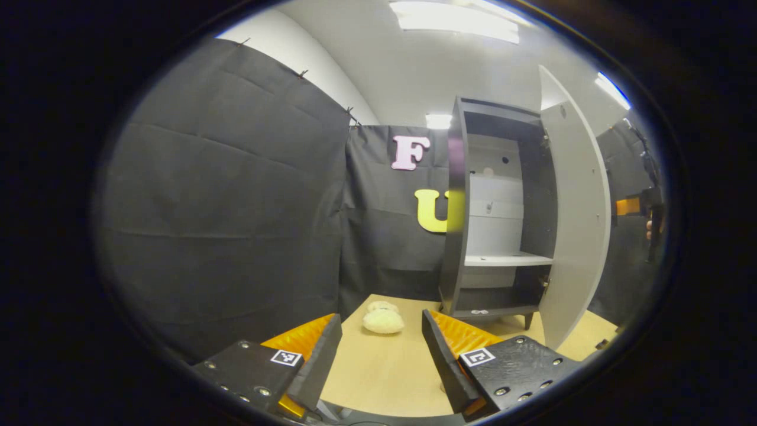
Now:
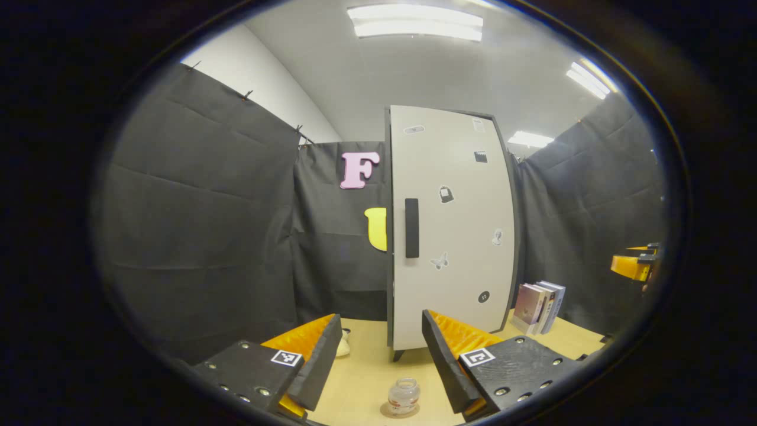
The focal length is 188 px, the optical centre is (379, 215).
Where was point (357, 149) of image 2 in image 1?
[408, 134]
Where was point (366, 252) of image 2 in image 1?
[415, 231]
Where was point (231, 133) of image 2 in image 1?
[288, 105]
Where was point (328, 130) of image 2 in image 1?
[369, 115]
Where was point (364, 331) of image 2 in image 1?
[411, 310]
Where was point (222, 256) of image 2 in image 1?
[272, 226]
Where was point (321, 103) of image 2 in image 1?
[363, 88]
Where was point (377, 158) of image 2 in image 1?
[428, 143]
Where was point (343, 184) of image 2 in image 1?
[394, 165]
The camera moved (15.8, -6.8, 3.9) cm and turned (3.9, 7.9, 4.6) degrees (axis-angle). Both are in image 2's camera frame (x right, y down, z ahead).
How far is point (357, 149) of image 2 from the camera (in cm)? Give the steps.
Same point in image 1: (408, 134)
Lens distortion: too large to triangulate
Estimated depth ≈ 143.3 cm
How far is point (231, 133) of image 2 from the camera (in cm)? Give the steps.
Same point in image 1: (288, 105)
Lens distortion: too large to triangulate
Estimated depth ≈ 69.0 cm
